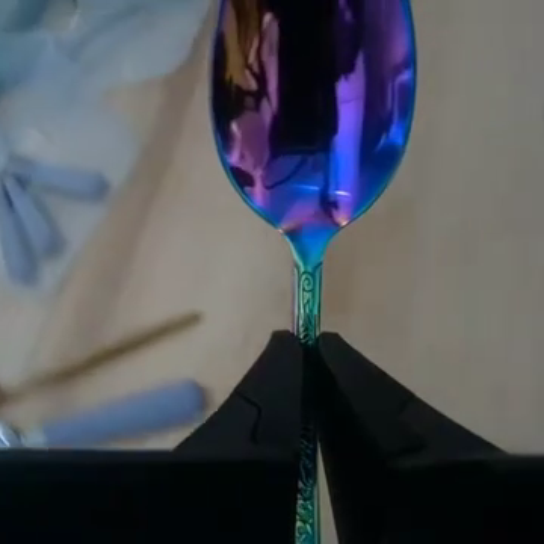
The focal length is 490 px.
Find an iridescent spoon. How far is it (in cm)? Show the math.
Location: (315, 65)
Edge pixels: (228, 174), (392, 174)
Size in pixels = 392 − 228 = 164 px
Actual size ≈ 3.3 cm
Depth = focal length × actual size / size in pixels = 490 × 3.3 / 164 = 9.9 cm
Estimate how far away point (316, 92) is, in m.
0.095
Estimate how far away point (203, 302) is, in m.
0.241
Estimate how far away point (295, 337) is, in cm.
10.2
